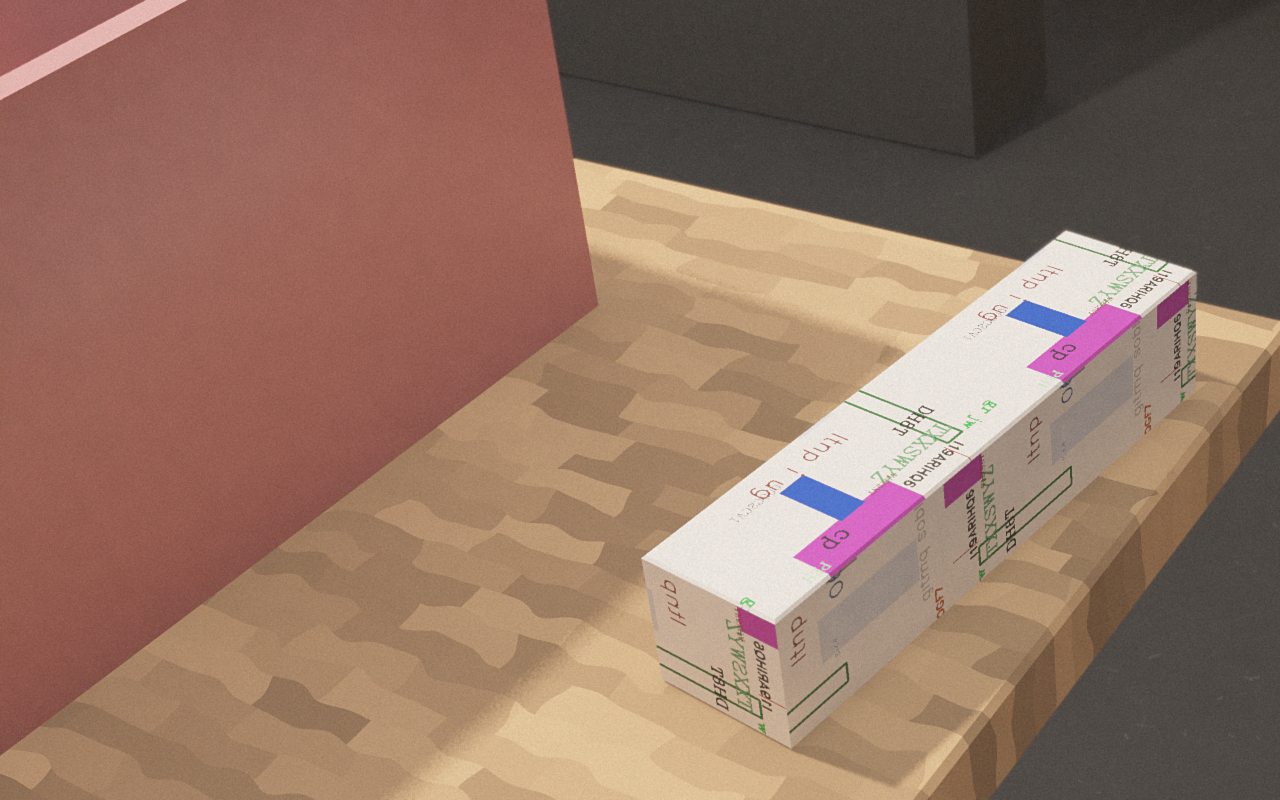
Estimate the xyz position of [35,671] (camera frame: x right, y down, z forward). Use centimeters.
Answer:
(-16.5, 7.4, 60.1)

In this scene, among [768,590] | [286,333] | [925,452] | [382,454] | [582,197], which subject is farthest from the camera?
[582,197]

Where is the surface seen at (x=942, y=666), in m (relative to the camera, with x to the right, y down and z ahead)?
(0.079, 0.070, 0.578)

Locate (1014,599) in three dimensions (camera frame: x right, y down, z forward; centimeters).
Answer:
(10.1, 5.4, 59.6)

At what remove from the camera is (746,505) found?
22.63 inches

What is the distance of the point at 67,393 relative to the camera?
1.910 ft

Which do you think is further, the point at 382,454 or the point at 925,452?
the point at 382,454

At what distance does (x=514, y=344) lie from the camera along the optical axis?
719 millimetres

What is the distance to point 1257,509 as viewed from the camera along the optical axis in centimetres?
168.1

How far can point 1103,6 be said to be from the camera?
2.421 metres

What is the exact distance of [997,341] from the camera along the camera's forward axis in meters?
0.621

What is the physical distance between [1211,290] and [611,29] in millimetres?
757

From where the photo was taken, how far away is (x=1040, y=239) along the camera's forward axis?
6.699 feet

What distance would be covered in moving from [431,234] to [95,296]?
0.125m

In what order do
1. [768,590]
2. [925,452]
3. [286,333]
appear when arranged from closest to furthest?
[768,590]
[925,452]
[286,333]

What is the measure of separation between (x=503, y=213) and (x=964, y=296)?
154 mm

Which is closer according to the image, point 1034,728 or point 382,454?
point 1034,728

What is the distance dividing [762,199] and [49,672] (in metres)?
1.617

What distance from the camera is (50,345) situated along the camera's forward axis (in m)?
0.573

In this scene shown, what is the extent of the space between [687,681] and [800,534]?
0.052 meters

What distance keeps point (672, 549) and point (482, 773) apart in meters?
0.076

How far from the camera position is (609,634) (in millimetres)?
606

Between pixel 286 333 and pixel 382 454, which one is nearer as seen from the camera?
pixel 286 333
